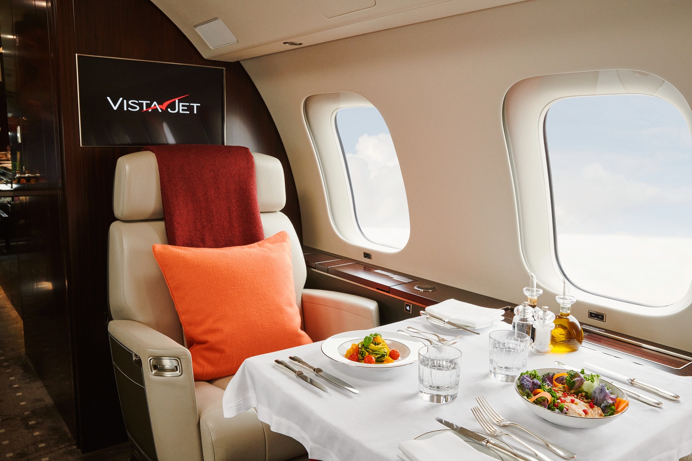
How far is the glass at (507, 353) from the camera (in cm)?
129.5
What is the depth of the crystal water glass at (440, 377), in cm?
119.0
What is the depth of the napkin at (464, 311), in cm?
163.5
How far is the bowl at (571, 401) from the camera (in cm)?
112.5
